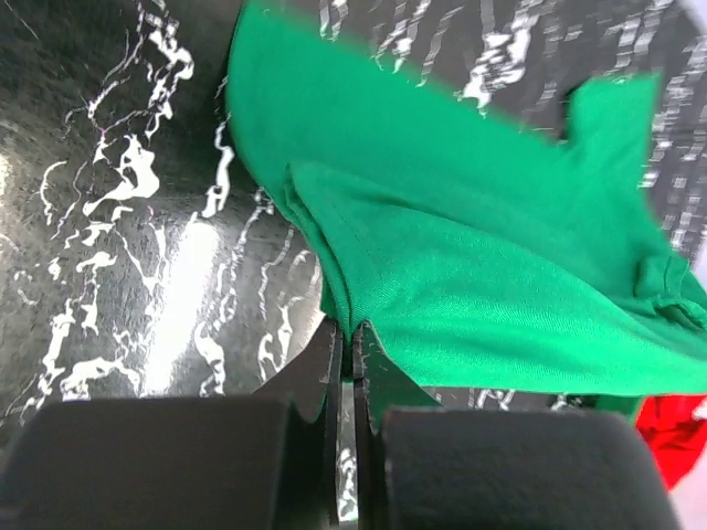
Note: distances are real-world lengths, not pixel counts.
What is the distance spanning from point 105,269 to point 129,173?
0.217 ft

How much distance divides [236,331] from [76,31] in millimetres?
222

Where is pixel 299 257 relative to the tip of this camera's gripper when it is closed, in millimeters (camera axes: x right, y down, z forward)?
(-44, -29, 207)

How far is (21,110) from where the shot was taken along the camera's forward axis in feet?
0.800

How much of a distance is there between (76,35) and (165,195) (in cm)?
10.2

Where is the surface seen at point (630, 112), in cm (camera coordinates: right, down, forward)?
(33.7, -19.2, 52.1)

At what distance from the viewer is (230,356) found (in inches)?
13.69

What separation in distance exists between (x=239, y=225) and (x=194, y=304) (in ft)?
0.221

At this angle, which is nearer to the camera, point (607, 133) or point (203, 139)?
point (203, 139)

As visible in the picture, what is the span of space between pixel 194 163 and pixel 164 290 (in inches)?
3.67

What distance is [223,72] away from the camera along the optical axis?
0.292 m

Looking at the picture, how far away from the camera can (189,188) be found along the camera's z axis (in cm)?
30.0

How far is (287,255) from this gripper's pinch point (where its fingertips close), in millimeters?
211

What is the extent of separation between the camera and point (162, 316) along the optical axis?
1.026 ft

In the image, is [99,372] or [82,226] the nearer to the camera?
[82,226]

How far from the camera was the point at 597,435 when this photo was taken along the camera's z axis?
3.4 centimetres

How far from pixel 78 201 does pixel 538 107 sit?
0.432 meters

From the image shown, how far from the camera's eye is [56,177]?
260mm

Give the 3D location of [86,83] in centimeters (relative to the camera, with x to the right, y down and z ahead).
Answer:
(-16.1, -11.2, 25.6)

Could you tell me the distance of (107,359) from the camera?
0.988ft

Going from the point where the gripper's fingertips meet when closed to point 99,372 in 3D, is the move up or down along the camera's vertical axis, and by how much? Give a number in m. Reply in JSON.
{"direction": "down", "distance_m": 0.054}

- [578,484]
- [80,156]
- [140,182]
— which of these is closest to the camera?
[578,484]

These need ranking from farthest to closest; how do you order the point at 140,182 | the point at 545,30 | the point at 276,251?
1. the point at 545,30
2. the point at 276,251
3. the point at 140,182

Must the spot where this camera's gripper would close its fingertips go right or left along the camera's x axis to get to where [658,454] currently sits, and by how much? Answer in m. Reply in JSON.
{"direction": "right", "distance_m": 0.024}

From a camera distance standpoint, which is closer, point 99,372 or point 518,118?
point 99,372

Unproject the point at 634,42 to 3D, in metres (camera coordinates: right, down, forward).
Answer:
(0.333, -0.270, 0.508)

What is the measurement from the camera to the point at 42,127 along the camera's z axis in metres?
0.251
